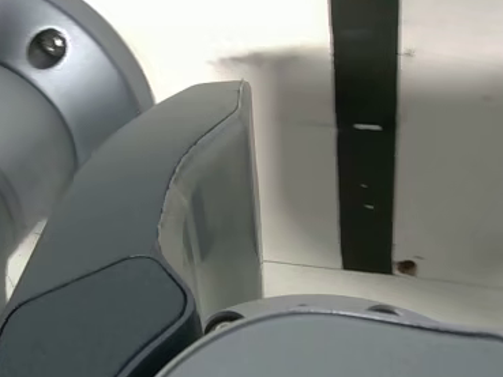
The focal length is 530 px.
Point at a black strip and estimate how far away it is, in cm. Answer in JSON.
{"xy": [364, 53], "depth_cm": 16.1}
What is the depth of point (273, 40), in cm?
16.6
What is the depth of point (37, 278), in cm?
7.4
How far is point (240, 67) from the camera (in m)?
0.175
